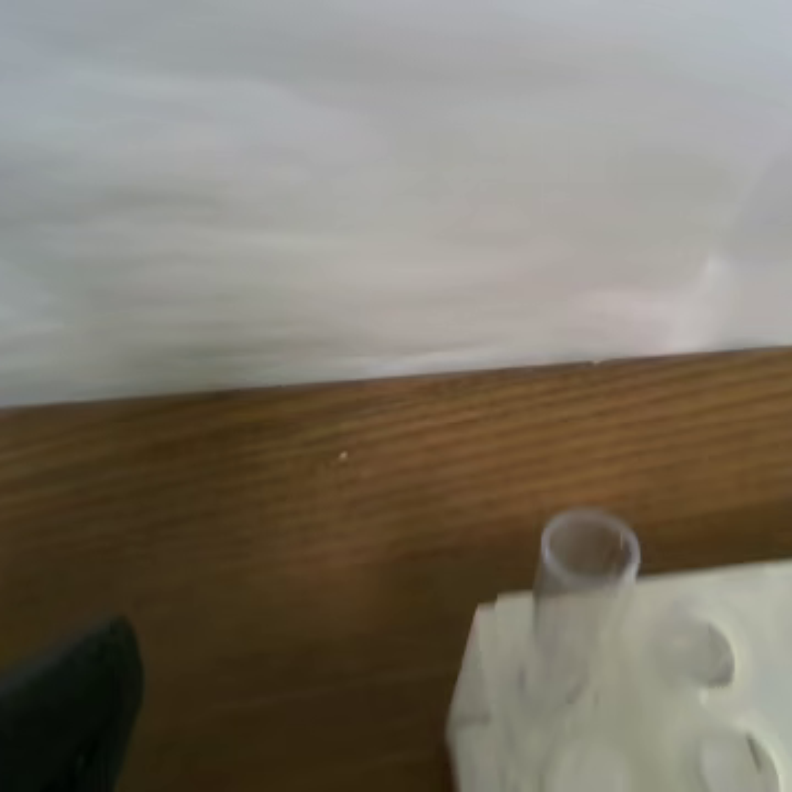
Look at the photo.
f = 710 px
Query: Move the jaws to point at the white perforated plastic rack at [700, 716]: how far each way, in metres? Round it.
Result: right 0.04 / down 0.05
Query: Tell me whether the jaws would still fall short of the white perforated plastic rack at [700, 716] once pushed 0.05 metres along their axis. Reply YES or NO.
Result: NO
